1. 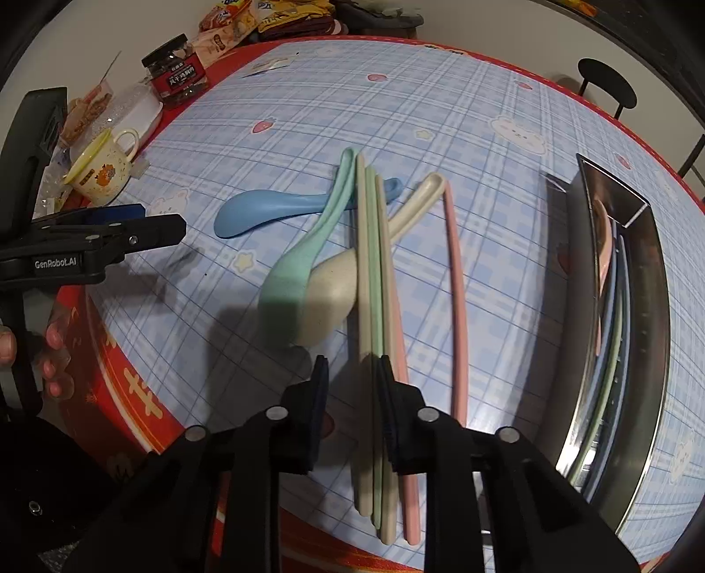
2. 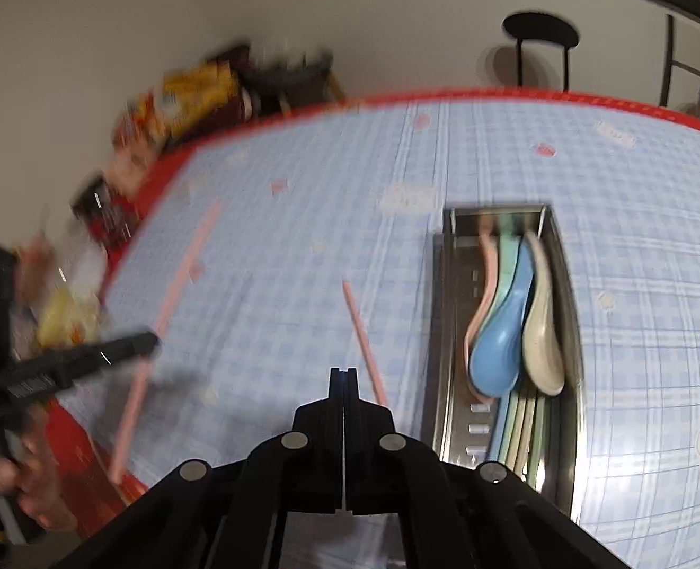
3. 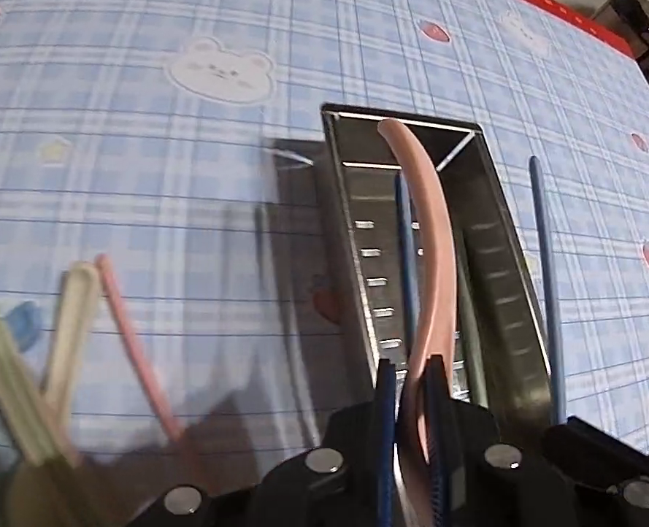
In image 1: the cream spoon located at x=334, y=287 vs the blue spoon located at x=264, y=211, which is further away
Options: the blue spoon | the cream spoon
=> the blue spoon
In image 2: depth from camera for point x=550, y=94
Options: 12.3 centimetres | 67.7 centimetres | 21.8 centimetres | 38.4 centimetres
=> 38.4 centimetres
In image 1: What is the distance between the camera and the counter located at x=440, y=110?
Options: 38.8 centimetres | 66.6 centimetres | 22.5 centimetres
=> 22.5 centimetres
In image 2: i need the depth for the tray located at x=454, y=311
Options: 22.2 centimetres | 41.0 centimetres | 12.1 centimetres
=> 22.2 centimetres
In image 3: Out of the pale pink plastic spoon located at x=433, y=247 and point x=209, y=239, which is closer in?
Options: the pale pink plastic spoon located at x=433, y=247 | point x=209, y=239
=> the pale pink plastic spoon located at x=433, y=247
